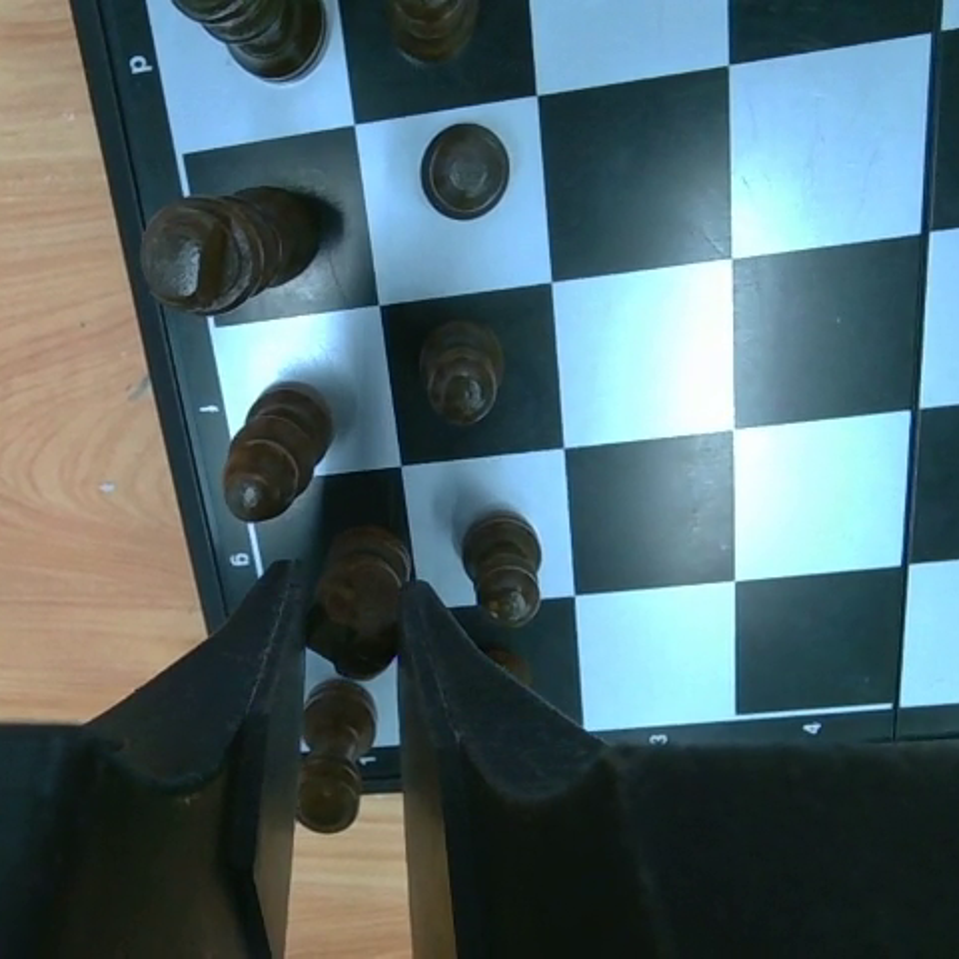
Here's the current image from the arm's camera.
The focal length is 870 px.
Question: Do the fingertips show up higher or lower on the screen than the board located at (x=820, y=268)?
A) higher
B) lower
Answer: B)

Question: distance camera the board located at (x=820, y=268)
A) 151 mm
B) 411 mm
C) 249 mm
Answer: A)

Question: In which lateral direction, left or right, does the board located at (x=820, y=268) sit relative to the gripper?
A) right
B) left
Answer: A)

